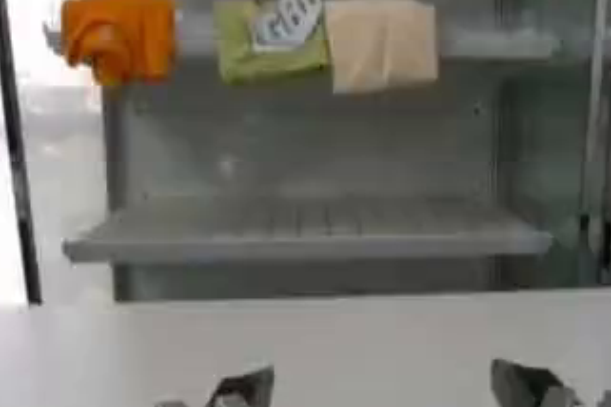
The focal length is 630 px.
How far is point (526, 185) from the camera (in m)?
1.414
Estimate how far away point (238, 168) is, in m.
1.502
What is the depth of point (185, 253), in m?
1.142
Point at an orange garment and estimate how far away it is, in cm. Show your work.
Position in the image: (118, 25)
Endpoints: (63, 38), (174, 38)
Size in the image = 174 - 63 = 111 px
Actual size ~ 18.4 cm
Distance from the camera = focal length * actual size / size in the image = 630 * 18.4 / 111 = 104.4 cm
